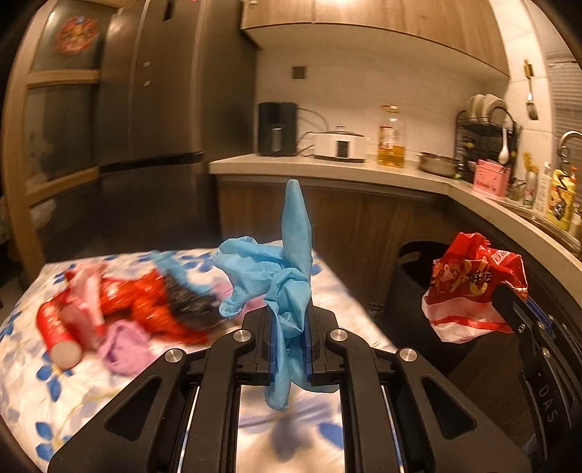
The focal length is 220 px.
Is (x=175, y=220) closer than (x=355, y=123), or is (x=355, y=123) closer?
(x=175, y=220)

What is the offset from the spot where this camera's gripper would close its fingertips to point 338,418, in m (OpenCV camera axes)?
(0.050, 0.149, 0.040)

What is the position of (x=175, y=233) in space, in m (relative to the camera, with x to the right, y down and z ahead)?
(-0.499, -0.021, 0.902)

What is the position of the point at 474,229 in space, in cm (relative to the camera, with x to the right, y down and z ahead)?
(59.9, -3.0, 54.7)

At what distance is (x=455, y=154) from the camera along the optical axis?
108.7 cm

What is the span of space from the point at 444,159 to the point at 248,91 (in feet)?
3.794

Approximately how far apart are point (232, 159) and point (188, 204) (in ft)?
0.938

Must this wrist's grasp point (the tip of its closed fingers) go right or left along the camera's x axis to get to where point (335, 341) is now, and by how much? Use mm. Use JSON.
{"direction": "right", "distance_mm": 17}

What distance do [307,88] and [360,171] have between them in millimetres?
772

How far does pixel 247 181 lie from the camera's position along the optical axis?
889mm

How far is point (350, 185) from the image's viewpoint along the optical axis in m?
0.819

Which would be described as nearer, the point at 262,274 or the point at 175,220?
the point at 262,274

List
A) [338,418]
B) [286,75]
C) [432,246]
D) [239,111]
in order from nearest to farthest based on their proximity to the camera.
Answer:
[338,418] < [432,246] < [239,111] < [286,75]

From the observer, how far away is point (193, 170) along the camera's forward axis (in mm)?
775

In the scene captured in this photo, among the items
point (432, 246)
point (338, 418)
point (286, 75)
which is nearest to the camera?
point (338, 418)

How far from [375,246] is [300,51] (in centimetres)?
124.7

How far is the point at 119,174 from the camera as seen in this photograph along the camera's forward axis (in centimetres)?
84.1

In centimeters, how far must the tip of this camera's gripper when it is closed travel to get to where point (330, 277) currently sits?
31.5

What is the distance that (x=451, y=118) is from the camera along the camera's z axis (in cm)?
101.0

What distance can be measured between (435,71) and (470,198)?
3.493ft

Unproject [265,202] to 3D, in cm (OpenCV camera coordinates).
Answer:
(-9.7, -14.6, 91.2)

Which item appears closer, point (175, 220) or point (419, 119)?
point (175, 220)

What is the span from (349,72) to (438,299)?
142.6 cm

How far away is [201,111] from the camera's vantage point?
0.726 meters

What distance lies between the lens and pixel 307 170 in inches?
32.02

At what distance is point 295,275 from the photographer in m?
0.111

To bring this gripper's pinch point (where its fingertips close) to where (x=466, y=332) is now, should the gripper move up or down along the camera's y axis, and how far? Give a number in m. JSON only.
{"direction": "down", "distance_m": 0.031}
